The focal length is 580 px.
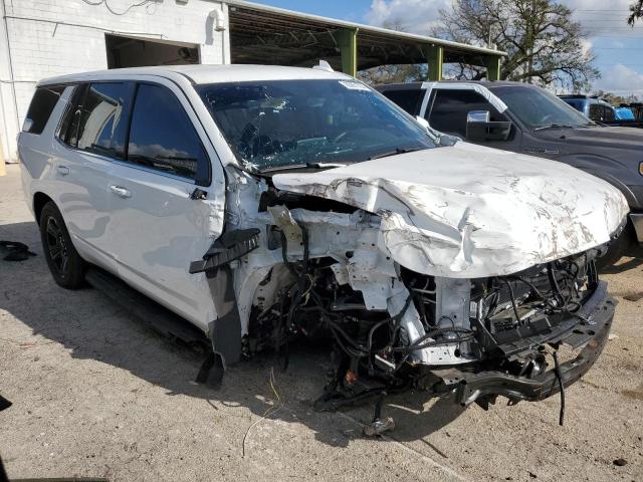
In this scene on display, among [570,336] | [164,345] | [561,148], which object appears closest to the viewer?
[570,336]

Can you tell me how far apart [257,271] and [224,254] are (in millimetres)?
205

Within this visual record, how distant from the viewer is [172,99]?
3740 mm

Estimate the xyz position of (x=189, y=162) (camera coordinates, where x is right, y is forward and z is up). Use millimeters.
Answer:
(-808, 3545, 482)

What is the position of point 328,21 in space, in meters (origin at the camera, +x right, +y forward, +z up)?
(0.23, 19.98, 7.57)

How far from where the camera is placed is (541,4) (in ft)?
117

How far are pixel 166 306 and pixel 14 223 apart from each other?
576 cm

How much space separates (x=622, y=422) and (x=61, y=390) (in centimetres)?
330

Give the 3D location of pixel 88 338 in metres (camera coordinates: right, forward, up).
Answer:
(-1.77, 4.41, -0.74)

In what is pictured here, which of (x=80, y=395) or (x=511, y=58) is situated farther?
(x=511, y=58)

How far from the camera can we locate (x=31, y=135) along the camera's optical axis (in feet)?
18.4

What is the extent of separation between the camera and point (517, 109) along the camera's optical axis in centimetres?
663

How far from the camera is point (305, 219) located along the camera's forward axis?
9.71 ft

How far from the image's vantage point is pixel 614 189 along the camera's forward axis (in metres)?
3.49

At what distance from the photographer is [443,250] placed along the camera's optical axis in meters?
2.50

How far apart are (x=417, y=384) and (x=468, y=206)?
87cm

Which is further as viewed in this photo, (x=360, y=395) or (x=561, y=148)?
(x=561, y=148)

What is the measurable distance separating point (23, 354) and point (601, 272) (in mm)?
5241

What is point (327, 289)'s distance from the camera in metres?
3.14

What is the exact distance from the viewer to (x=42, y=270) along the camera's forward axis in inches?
243

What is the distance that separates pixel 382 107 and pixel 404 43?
74.8ft

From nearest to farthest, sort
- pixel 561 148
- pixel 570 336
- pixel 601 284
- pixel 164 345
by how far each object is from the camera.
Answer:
pixel 570 336 < pixel 601 284 < pixel 164 345 < pixel 561 148
